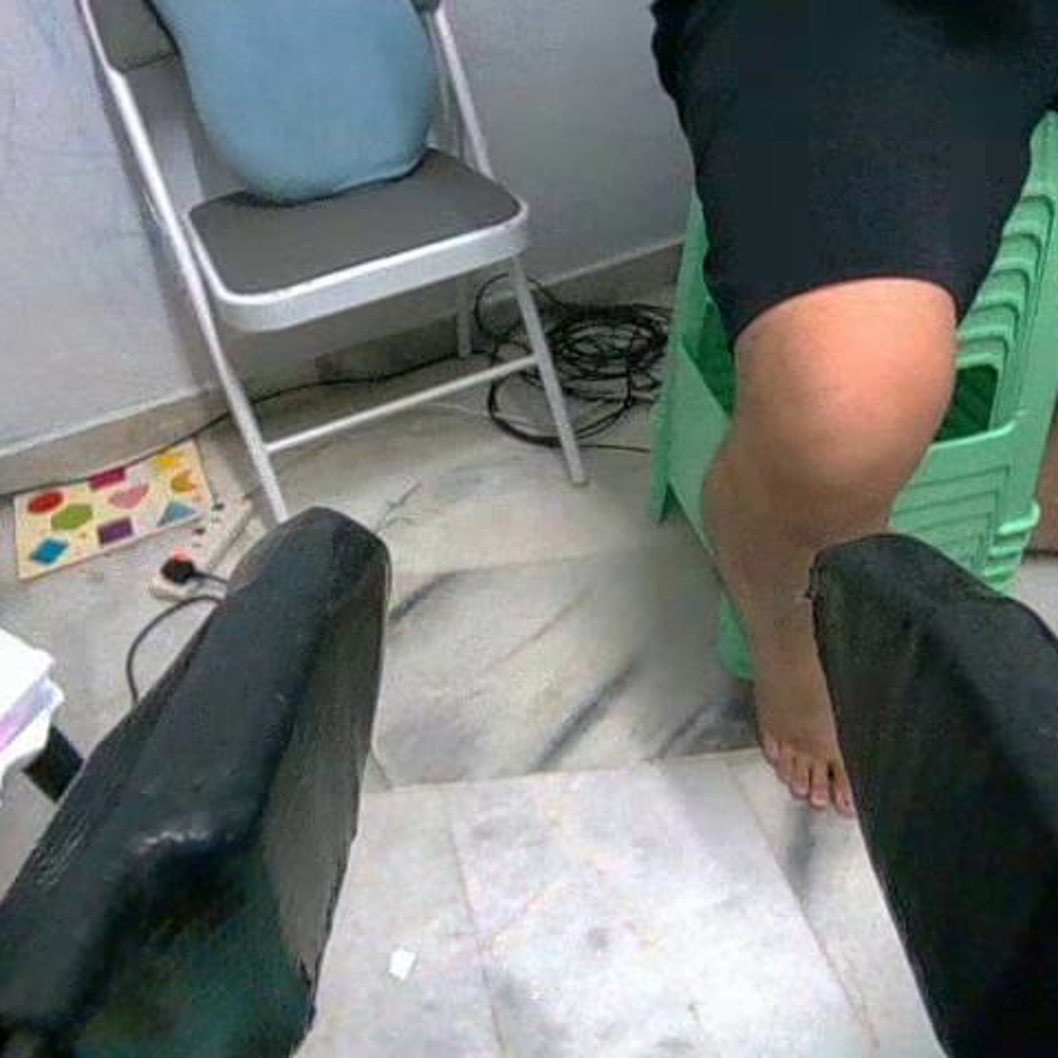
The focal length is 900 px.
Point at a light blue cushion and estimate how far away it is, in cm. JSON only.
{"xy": [314, 89], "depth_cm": 103.5}
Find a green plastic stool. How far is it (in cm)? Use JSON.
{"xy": [970, 501], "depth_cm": 81.3}
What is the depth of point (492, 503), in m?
1.227
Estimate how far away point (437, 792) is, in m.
0.934
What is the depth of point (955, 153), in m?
0.499
